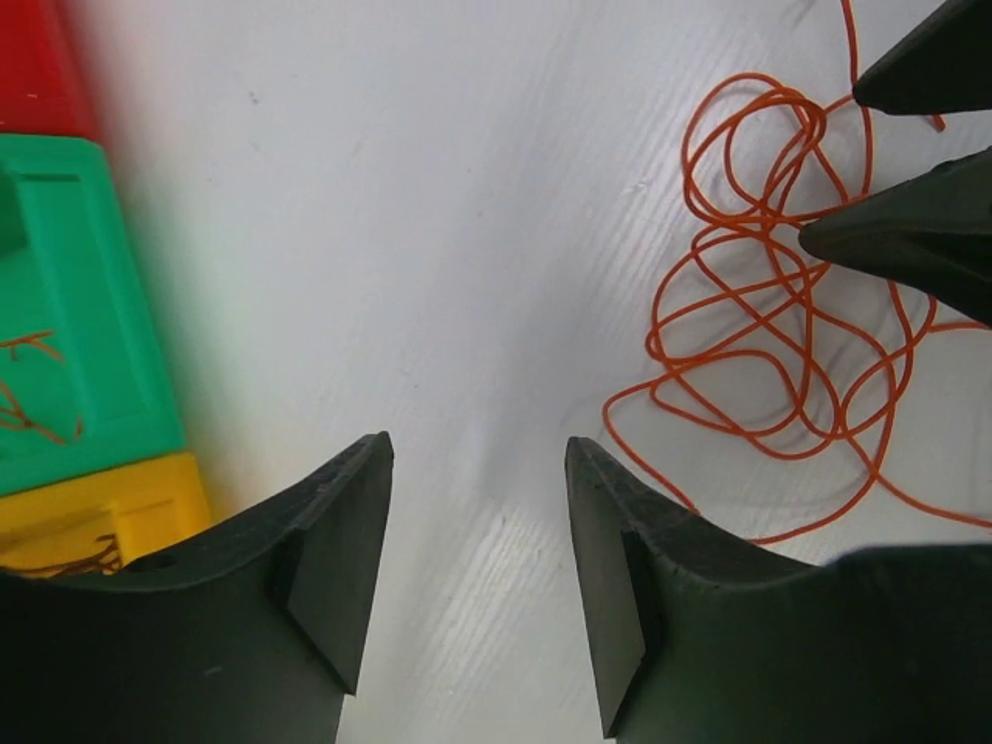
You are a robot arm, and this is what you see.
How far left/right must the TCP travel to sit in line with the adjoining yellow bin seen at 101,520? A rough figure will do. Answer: 13 cm to the left
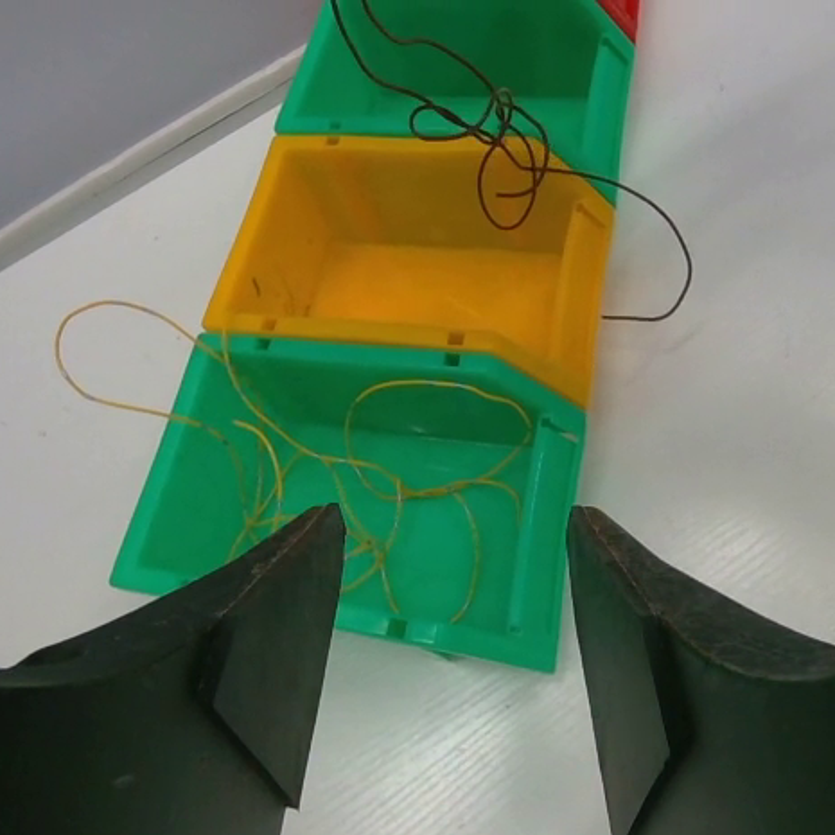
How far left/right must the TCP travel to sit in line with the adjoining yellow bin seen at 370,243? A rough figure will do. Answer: 6 cm to the left
